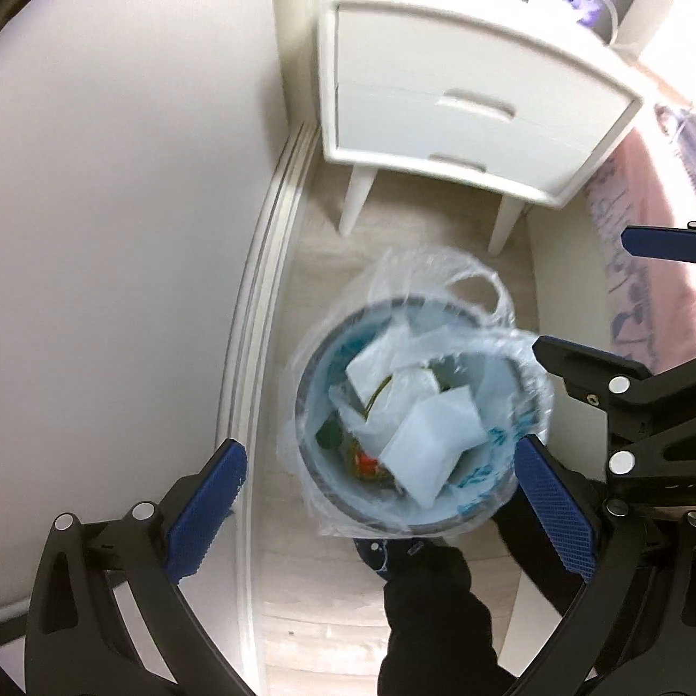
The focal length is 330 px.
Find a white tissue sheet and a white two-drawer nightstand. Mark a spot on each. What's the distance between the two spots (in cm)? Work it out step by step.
White tissue sheet: at (443, 426), depth ≈ 35.4 cm
White two-drawer nightstand: at (505, 97), depth ≈ 29.2 cm
Offset in the image plane ≈ 39.5 cm
Depth offset = 35.4 - 29.2 = 6.2 cm
Straight-line distance = sqrt(offset in the image plane^2 + depth offset^2) = sqrt(39.5^2 + 6.2^2) = 40.0 cm
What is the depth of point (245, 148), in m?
0.436
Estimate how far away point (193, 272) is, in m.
0.365
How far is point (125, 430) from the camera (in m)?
0.246
